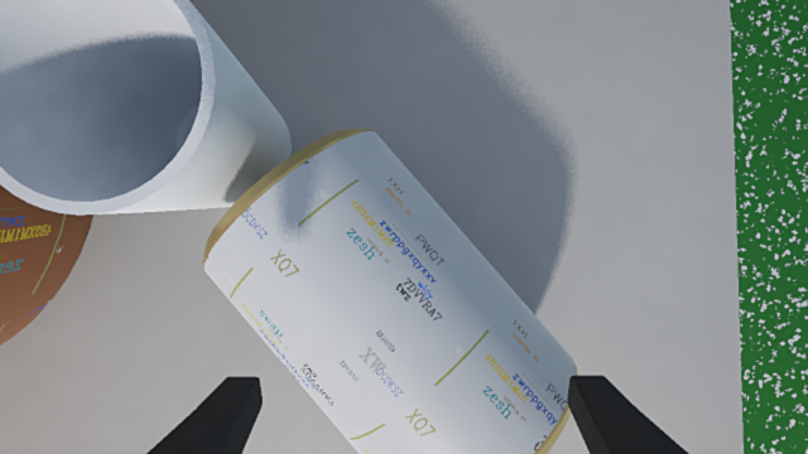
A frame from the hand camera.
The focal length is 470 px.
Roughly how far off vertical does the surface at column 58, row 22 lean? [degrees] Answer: 4
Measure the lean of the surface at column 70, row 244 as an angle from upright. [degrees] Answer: 15
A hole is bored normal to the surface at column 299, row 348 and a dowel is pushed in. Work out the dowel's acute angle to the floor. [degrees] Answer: 54
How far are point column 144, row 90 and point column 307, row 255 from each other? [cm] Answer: 10
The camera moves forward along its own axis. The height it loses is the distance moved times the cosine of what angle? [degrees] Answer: 2
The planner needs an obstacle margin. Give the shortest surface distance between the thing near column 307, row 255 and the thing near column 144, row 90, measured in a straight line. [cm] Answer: 1
